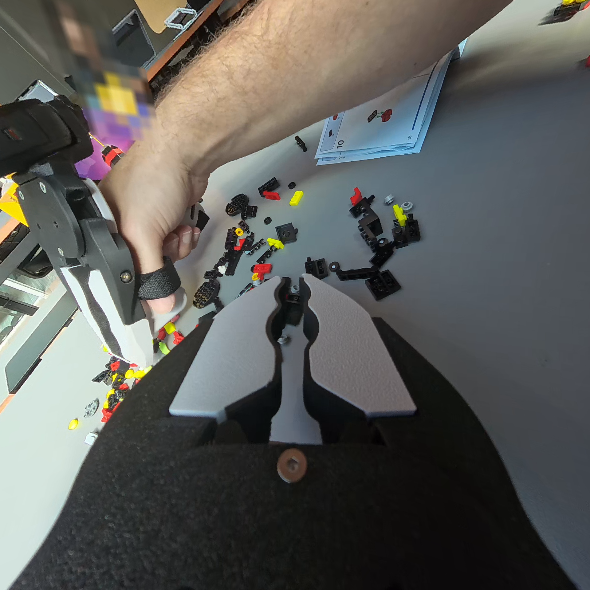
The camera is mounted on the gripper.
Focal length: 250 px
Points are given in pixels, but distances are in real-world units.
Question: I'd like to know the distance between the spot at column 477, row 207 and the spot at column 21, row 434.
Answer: 0.493 m

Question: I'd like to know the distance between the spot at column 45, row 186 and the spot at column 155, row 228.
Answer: 0.056 m

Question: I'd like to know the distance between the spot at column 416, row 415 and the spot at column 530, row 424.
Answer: 0.081 m

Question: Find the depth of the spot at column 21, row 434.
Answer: 0.282 m

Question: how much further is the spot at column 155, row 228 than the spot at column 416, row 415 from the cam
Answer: 0.111 m

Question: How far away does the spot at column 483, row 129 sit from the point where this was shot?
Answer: 0.184 m

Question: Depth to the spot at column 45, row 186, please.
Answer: 0.138 m

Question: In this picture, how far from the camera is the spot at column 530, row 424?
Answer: 0.102 m

